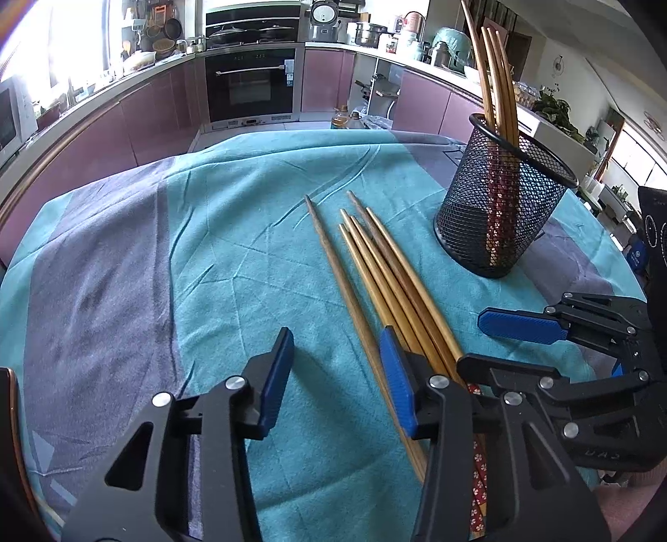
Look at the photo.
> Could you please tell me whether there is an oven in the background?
Yes, there is.
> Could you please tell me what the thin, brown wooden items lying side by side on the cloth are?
Chopsticks
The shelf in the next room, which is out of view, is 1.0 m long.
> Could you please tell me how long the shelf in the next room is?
The shelf in the next room is 1.0 m long.
> From the camera, how far is the spot at x=131, y=261?
0.137 metres from the camera.
> How far is it from the spot at x=242, y=82 over to the oven at pixel x=250, y=84?
Approximately 0.071 metres.
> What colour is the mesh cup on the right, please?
The mesh cup is black.
> Check whether the distance from the camera to the spot at x=242, y=82 exceeds 0.9 metres. Write 1 for yes and 0 for no.
1
> is the oven at pixel x=250, y=84 closer than 3 metres to the camera
Write 1 for yes and 0 for no.
1
